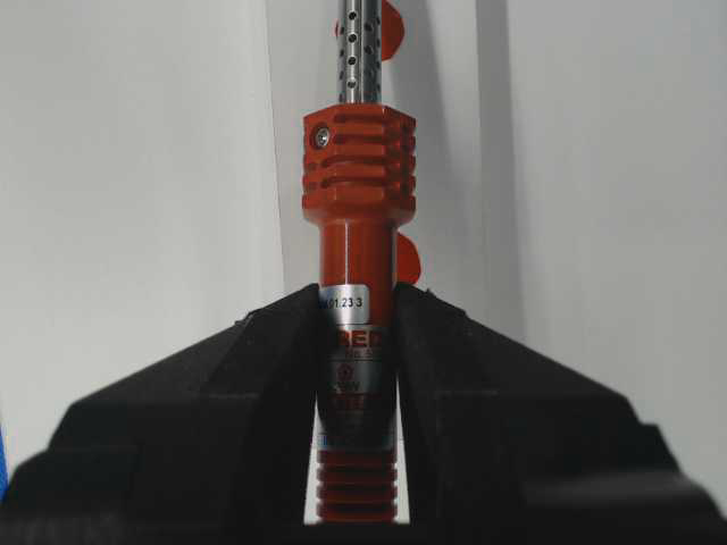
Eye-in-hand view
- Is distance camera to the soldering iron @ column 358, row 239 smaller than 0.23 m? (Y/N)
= Y
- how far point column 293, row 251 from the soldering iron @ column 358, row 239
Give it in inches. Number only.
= 2.2
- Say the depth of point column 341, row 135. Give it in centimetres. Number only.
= 14.9
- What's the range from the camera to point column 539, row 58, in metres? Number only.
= 0.217
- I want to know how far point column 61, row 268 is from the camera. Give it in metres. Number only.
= 0.212
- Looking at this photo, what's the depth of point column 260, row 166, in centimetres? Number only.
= 21.4
